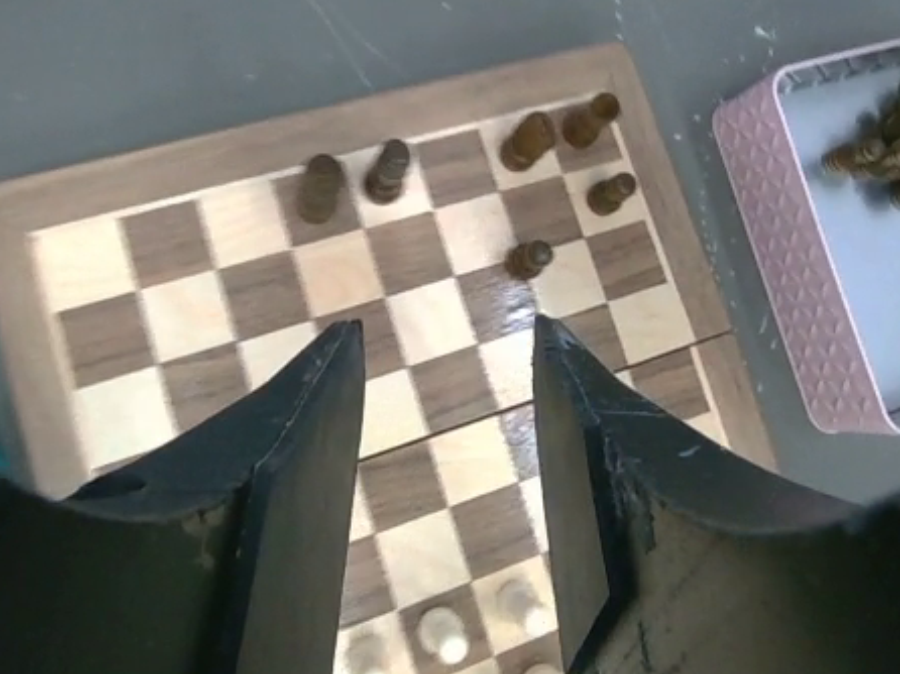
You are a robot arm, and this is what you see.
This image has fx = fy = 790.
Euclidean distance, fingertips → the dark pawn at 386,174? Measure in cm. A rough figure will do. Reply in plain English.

That's about 15 centimeters.

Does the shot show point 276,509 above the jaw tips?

No.

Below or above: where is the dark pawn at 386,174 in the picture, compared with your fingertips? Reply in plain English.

The dark pawn at 386,174 appears above the fingertips in the picture.

